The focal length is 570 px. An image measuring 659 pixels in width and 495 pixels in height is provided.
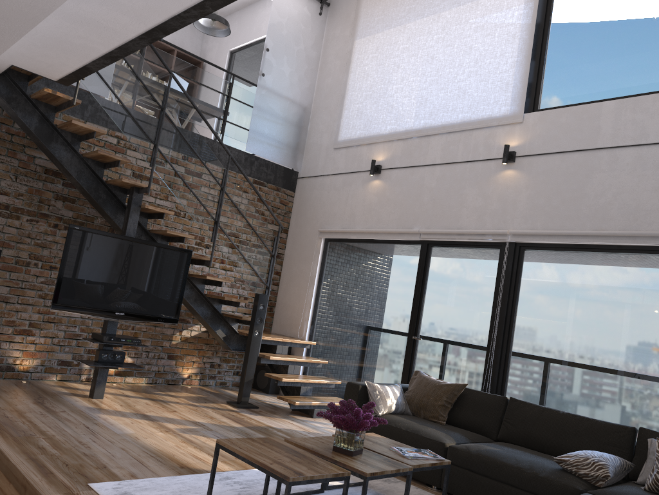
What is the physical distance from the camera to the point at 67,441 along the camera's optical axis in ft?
12.5

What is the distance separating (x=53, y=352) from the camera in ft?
18.8

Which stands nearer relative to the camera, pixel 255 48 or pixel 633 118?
pixel 633 118

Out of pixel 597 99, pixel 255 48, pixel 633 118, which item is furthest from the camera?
pixel 255 48

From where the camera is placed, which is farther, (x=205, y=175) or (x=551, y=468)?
(x=205, y=175)

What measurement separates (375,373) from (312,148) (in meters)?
3.18

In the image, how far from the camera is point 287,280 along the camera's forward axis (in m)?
7.59

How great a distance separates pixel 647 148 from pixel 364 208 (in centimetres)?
308

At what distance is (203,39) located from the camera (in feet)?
34.9

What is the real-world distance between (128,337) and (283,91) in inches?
154

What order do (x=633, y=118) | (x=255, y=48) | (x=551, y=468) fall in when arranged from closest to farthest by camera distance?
(x=551, y=468)
(x=633, y=118)
(x=255, y=48)

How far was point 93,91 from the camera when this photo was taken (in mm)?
4971

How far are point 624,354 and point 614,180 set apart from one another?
1.43 meters

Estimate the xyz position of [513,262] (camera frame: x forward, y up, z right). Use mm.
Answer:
(5330, -53, 1722)

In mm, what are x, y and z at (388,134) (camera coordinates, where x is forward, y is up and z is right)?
(6724, 1434, 694)

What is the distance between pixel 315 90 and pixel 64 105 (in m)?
3.73

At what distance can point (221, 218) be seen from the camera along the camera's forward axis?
5.91 m

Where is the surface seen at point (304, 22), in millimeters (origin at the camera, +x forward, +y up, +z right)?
(7718, 3152, -344)

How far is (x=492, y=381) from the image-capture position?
5.24 meters

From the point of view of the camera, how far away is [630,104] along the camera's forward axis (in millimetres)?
4777

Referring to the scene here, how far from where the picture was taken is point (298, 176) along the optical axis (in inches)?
308

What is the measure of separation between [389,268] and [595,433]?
2909mm

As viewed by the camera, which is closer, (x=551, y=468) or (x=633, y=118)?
(x=551, y=468)
